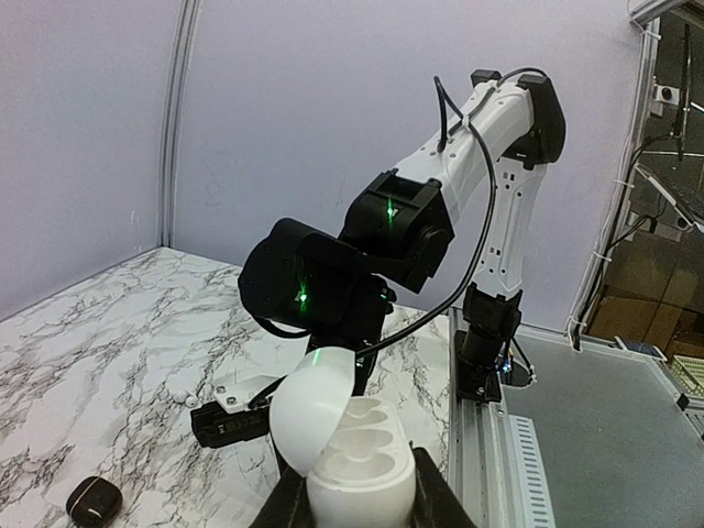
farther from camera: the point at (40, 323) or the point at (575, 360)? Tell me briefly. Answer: The point at (575, 360).
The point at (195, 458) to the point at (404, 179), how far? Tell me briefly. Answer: They're about 13.4 inches apart.
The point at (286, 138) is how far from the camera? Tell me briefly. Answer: The point at (286, 138) sits about 29.7 inches away.
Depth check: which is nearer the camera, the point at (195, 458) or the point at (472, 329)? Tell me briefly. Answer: Going with the point at (195, 458).
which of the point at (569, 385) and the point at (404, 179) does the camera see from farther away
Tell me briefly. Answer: The point at (569, 385) is the farther one.
